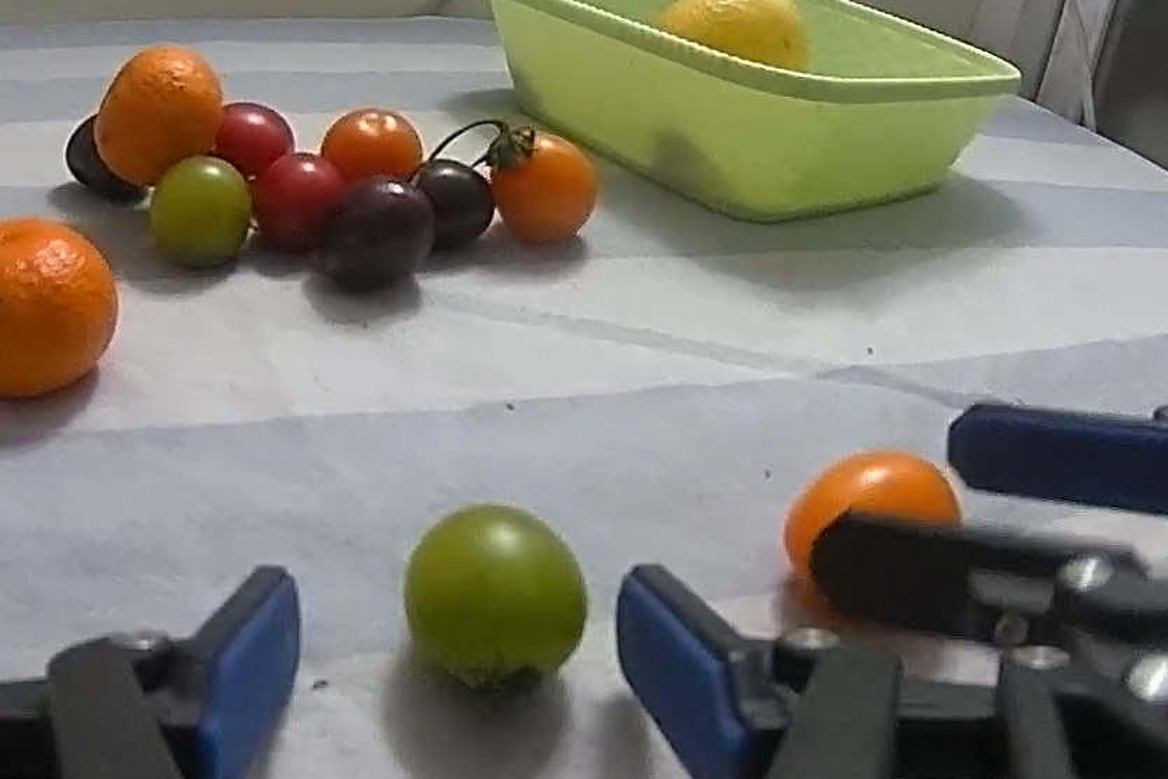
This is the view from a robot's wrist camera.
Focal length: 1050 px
Reply with right or left: which side of the green tray at (x=887, y=102) is the green tomato at (x=490, y=589) on in the image? -> Left.
Going by the image alone, is the yellow fruit at (x=740, y=14) on the right or the left of the orange at (x=24, y=304)? -> Right.
To end up at the green tray at (x=887, y=102), does the orange at (x=24, y=304) have to move farther from the camera or closer to it? -> Farther.
Looking at this image, is the green tomato at (x=490, y=589) too wide for a gripper whose fingers open to 0.06 m? Write 1 for yes and 0 for no. -> 0
Down or up: in the picture, where is the green tray at (x=887, y=102) compared with the green tomato at (x=490, y=589)? -> Up.
In the wrist camera image, which vertical direction is the green tray at (x=887, y=102) from the orange at (x=24, y=304)? Reply with down or up. -> Up.
